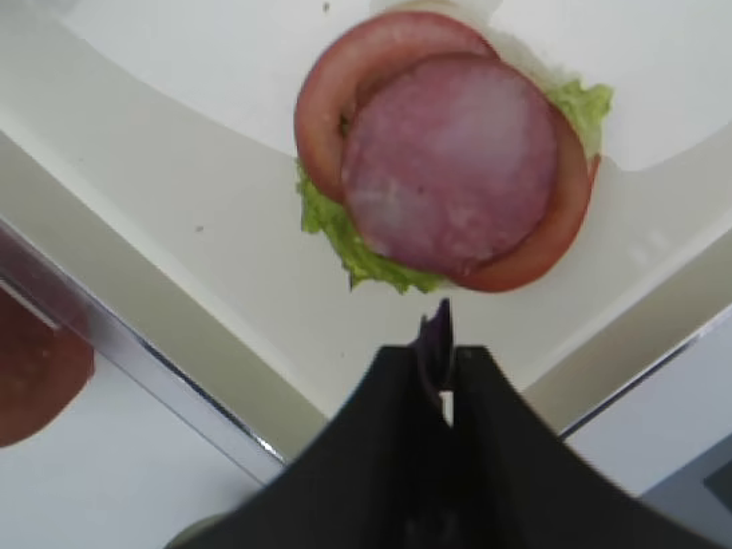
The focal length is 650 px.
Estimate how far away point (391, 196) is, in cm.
18.5
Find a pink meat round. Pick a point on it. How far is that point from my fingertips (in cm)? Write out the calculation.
Where the fingertips would meet: pixel (435, 395), depth: about 12.1 cm
Pink meat round: pixel (450, 160), depth: about 18.1 cm
Forward = object depth - fingertip depth = 18.1 - 12.1 = 6.0 cm
Right of the fingertips: about 0.5 cm
Down from the fingertips: about -5.1 cm
Straight-line distance = sqrt(forward^2 + right^2 + down^2) = sqrt(6.0^2 + 0.5^2 + (-5.1)^2) = 7.9 cm
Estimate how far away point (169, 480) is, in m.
0.268
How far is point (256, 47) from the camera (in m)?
0.208
